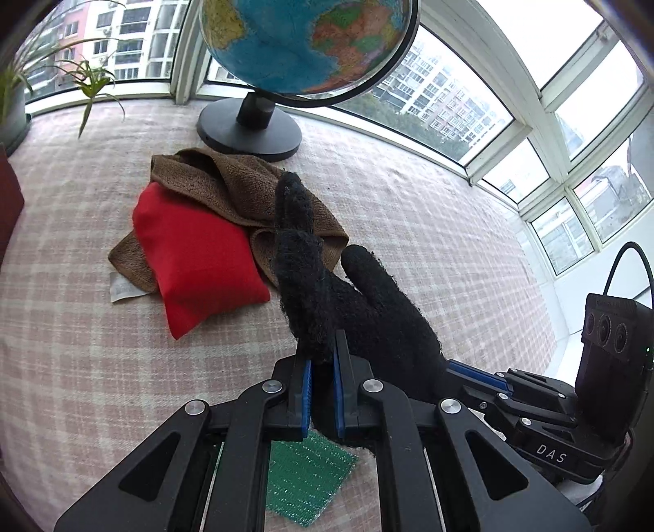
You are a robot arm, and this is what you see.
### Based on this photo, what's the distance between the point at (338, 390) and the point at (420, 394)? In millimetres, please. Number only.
101

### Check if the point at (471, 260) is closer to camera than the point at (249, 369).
no

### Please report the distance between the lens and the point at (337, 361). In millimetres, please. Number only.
93

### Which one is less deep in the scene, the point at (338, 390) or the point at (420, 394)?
point at (338, 390)

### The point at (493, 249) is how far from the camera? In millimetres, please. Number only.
568

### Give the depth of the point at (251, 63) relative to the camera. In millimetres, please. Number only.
171

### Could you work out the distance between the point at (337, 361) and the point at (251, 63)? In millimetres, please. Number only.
256

